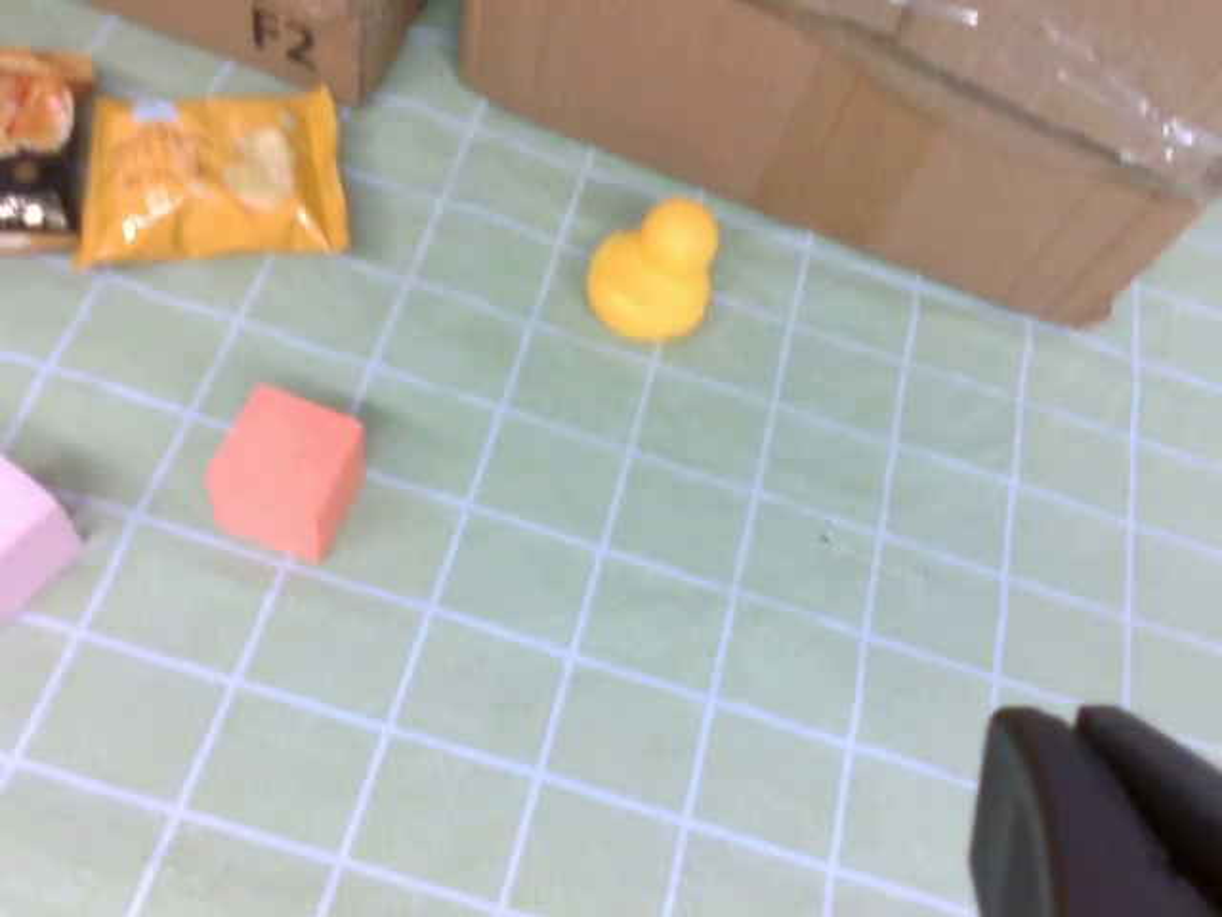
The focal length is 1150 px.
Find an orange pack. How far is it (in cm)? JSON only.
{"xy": [212, 178], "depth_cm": 40.0}
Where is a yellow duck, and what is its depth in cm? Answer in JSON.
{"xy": [653, 270], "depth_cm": 42.1}
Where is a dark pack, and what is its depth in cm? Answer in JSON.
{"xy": [37, 144], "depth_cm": 40.1}
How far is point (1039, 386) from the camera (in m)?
0.47
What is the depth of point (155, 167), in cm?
39.6
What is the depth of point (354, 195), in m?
0.44
